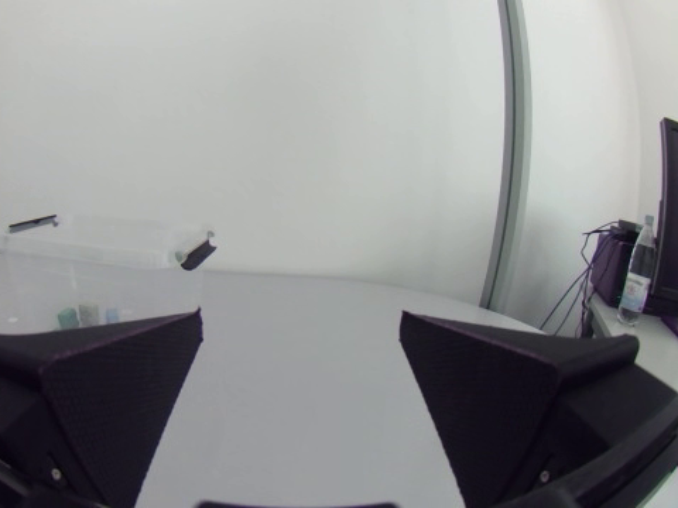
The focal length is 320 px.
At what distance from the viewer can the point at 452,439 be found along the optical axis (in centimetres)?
7.1

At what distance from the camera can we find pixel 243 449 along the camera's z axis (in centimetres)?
25.8

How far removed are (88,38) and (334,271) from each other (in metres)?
0.970

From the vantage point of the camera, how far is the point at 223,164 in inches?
28.17

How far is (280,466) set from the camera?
0.805 feet

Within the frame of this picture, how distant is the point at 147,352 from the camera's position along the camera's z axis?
64 millimetres

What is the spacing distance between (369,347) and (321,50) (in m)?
0.694

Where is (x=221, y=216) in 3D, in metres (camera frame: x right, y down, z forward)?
(-0.287, -0.091, 0.746)

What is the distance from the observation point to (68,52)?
1.690ft

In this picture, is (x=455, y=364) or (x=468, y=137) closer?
(x=455, y=364)

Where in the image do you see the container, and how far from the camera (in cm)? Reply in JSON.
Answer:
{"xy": [108, 232], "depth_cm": 40.2}

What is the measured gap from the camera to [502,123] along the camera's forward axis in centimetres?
84.9

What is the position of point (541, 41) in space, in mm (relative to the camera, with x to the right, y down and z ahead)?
(770, -747, 804)

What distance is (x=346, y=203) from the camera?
2.651 ft

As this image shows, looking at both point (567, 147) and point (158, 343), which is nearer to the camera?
point (158, 343)

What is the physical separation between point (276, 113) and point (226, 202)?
24.9cm

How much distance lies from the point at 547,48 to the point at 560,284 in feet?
2.980

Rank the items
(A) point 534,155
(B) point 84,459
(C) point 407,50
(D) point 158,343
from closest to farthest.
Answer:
1. (B) point 84,459
2. (D) point 158,343
3. (C) point 407,50
4. (A) point 534,155
